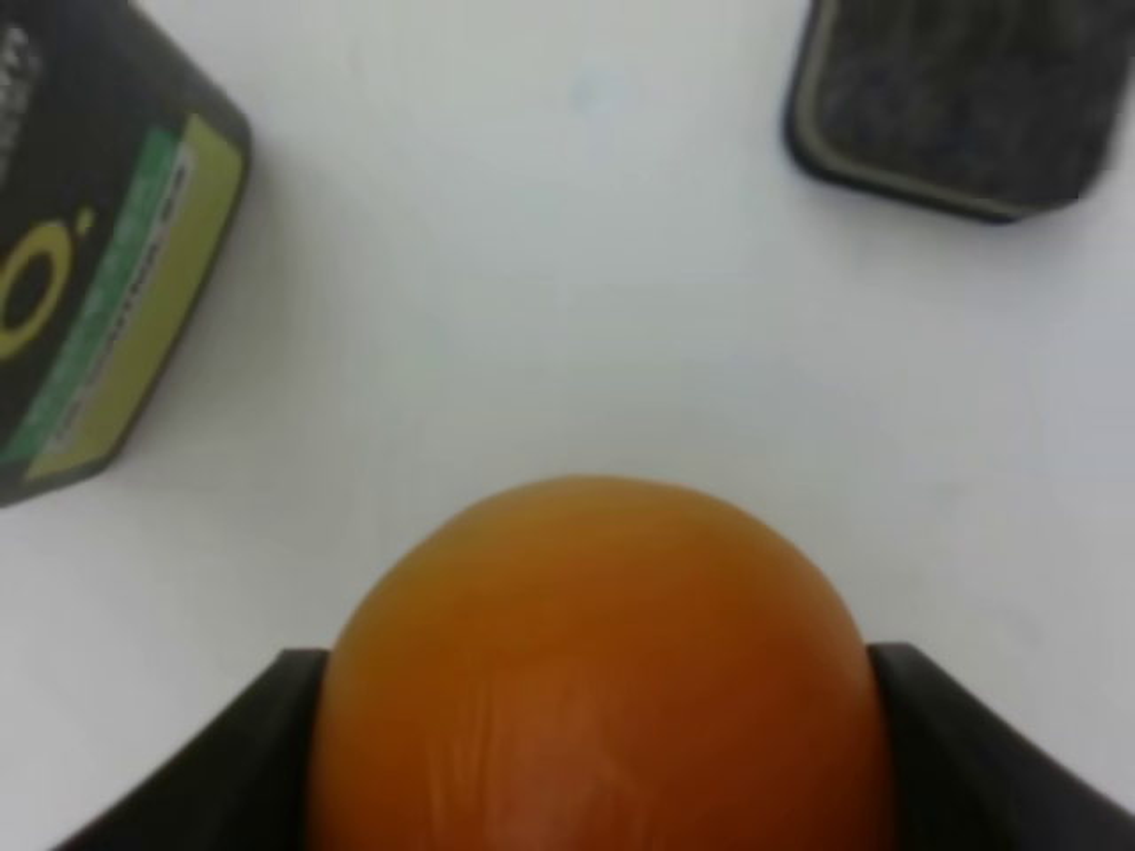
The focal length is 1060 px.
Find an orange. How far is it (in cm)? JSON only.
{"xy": [605, 665], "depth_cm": 8.7}
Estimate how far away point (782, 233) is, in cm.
18.1
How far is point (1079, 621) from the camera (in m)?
0.194
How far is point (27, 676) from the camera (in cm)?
17.7
